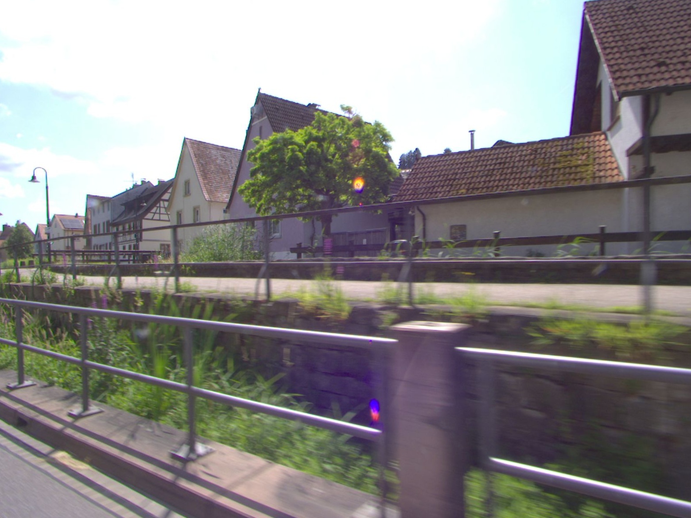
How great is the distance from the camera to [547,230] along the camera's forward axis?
1246cm

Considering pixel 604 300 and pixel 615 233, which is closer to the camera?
pixel 604 300

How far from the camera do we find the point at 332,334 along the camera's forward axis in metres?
4.48

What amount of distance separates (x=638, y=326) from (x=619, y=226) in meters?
10.3

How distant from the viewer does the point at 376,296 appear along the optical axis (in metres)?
4.90

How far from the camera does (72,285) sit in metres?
8.86

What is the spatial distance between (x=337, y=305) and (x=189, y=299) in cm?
267

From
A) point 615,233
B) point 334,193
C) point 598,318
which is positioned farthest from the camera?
point 334,193

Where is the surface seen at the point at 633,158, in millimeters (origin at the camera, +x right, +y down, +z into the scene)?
(7233, -2437, 10709)

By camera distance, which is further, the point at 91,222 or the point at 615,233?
the point at 91,222

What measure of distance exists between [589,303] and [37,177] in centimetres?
2737

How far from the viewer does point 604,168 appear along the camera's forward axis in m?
11.7

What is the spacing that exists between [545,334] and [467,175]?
37.6 feet

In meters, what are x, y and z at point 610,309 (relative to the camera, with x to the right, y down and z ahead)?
(2.10, 0.38, 3.36)

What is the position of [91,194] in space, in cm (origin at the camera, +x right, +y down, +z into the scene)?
(-4245, -1042, 7455)

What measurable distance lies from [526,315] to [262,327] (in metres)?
3.04

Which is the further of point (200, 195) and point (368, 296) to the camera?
point (200, 195)

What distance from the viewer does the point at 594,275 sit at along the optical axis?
578 centimetres

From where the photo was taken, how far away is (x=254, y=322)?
17.2ft

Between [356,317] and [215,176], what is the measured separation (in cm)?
3958

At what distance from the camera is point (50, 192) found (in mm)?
23841

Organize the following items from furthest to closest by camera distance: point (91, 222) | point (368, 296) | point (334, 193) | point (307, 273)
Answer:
point (91, 222) → point (334, 193) → point (307, 273) → point (368, 296)

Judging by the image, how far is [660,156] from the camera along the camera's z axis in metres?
10.5
